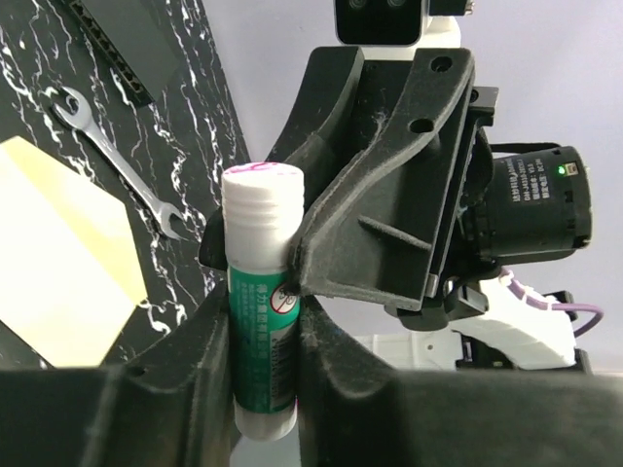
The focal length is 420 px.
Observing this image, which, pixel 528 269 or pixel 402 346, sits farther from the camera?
pixel 528 269

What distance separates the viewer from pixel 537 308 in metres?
0.401

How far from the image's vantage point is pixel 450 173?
15.9 centimetres

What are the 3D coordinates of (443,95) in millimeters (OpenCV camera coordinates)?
(46, -49, 154)

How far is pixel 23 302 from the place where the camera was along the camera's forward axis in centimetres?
35.1

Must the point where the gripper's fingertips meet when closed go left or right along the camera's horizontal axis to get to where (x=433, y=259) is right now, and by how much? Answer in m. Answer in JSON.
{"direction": "right", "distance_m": 0.064}

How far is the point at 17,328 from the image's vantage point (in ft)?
1.121

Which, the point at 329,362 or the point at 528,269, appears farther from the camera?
the point at 528,269

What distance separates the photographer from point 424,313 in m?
0.285

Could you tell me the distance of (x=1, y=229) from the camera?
1.121 ft

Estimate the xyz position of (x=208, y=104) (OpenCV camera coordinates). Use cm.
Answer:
(-17.4, -21.8, 70.0)

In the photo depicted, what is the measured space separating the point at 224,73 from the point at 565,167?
2.192 ft

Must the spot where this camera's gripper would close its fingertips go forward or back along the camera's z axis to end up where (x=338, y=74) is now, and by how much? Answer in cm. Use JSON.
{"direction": "forward", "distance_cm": 2.6}

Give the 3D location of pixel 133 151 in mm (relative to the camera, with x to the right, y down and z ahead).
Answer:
(-225, -105, 516)

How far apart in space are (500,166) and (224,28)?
2.236ft

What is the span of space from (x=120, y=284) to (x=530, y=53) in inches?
25.46

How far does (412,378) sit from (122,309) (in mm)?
483

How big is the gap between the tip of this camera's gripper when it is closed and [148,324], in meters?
0.399

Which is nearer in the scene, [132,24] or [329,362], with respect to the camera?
[329,362]

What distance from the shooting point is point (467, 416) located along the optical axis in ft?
0.104

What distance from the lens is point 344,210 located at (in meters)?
0.113

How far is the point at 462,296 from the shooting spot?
0.302 m

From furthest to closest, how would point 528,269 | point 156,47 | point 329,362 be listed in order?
point 528,269 > point 156,47 > point 329,362

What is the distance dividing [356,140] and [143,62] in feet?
1.490

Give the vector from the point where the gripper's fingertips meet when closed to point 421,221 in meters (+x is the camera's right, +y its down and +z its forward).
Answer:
(0.056, -0.024, 0.011)

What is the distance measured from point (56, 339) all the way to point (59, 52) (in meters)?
0.304

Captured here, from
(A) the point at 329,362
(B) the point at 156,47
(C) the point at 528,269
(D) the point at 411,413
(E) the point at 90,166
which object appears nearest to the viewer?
(D) the point at 411,413
